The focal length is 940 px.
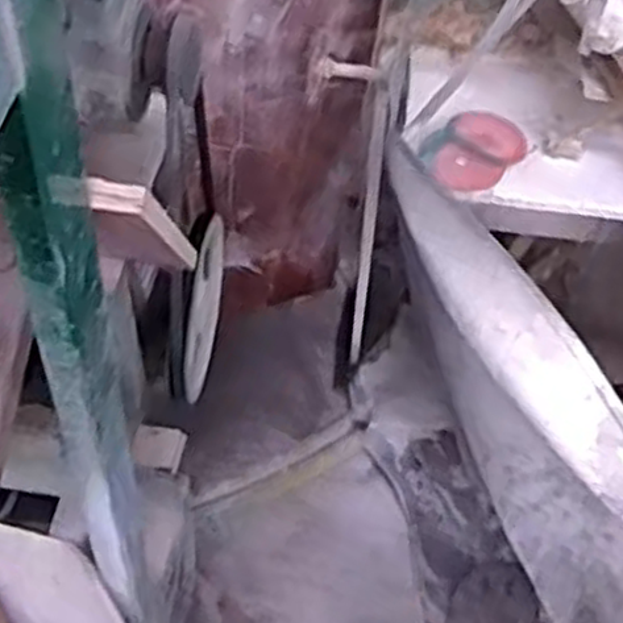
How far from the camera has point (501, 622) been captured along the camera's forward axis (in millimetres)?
1250

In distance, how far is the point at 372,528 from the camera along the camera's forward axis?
57.40 inches

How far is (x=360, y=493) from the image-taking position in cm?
147.9

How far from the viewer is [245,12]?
1.14 m

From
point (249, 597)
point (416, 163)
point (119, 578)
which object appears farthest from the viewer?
point (249, 597)

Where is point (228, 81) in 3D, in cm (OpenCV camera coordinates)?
(-11.0, -30.7, 123.1)

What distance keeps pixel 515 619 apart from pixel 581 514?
29.3cm

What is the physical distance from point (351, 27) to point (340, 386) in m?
0.63

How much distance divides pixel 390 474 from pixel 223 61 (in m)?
0.69

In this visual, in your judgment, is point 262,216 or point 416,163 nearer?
point 416,163

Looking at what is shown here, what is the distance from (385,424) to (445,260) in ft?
1.86

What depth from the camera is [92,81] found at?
29.05 inches

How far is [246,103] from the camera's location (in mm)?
1276

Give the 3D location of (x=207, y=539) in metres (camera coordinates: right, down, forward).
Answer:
(-0.153, 0.336, 1.413)

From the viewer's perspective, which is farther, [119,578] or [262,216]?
[262,216]

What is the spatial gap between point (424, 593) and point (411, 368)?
0.34 meters

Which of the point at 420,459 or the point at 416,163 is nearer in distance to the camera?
the point at 416,163

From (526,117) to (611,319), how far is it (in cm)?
76.5

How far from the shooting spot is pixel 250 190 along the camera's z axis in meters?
1.43

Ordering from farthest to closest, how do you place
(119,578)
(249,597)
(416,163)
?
1. (249,597)
2. (416,163)
3. (119,578)

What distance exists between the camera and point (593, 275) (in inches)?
69.60

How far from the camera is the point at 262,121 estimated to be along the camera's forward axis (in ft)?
4.32

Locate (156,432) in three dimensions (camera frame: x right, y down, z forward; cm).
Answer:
(-16.3, 12.6, 99.8)
